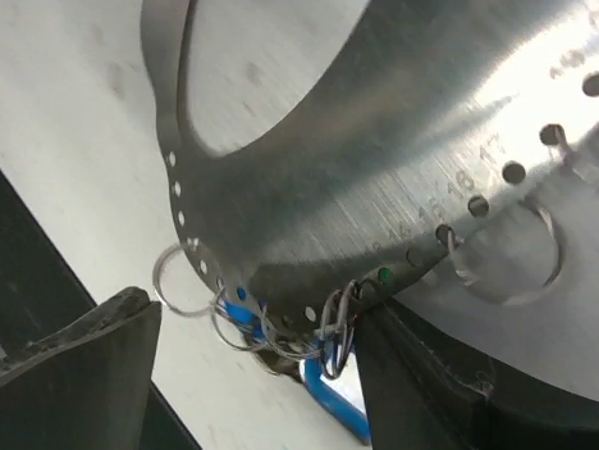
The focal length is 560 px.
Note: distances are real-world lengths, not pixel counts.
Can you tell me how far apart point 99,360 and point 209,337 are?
0.109 meters

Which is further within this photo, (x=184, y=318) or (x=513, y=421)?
(x=184, y=318)

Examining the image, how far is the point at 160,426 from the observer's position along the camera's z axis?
254 millimetres

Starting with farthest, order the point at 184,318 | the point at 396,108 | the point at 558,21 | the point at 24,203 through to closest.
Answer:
the point at 24,203 > the point at 184,318 > the point at 396,108 > the point at 558,21

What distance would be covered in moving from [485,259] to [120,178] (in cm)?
13.7

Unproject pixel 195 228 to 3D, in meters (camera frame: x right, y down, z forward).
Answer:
(-0.034, 0.001, 0.178)

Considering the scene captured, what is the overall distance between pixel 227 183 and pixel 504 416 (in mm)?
115

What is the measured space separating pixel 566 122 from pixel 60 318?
256 mm

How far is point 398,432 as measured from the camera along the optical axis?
0.105 m

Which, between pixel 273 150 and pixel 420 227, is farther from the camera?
pixel 273 150

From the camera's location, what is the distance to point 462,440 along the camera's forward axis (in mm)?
73

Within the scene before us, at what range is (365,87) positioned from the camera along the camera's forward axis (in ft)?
0.421

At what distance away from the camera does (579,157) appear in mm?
109

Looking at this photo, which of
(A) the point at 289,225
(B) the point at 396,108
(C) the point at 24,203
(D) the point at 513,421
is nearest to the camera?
(D) the point at 513,421

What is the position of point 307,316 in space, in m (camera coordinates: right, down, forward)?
(0.002, 0.024, 0.147)

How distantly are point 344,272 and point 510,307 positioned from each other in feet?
0.126

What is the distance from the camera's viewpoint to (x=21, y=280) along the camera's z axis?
29.6cm

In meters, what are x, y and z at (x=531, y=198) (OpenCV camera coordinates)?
(0.048, -0.005, 0.117)

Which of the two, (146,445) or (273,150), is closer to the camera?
(273,150)

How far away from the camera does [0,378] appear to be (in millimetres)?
80

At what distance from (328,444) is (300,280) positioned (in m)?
0.069

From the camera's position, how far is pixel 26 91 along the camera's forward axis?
0.228 meters

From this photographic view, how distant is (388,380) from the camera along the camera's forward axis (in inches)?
4.52
